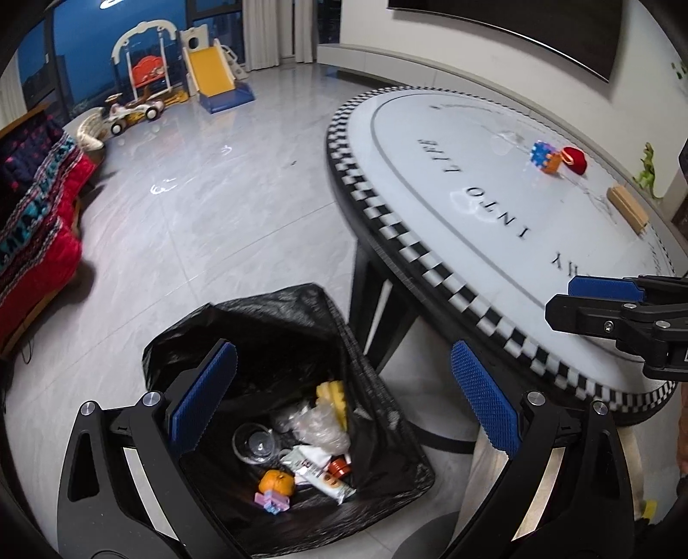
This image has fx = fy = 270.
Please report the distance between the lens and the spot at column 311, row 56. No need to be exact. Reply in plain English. From the lens, the spot at column 311, row 56 is about 103 inches away.
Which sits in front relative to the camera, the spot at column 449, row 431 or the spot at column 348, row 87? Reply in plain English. The nearer to the camera, of the spot at column 449, row 431 and the spot at column 348, row 87, is the spot at column 449, row 431.
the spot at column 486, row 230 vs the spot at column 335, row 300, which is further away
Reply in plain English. Looking at the spot at column 486, row 230 and the spot at column 335, row 300, the one further back is the spot at column 335, row 300.
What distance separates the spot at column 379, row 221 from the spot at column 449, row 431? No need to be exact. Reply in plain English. As the crow flies, the spot at column 379, row 221 to the spot at column 449, row 431 is 20 inches.
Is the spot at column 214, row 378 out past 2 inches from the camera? yes
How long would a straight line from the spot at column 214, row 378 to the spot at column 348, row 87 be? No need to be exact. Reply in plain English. The direct distance between the spot at column 214, row 378 and the spot at column 348, row 87 works out to 94 inches.
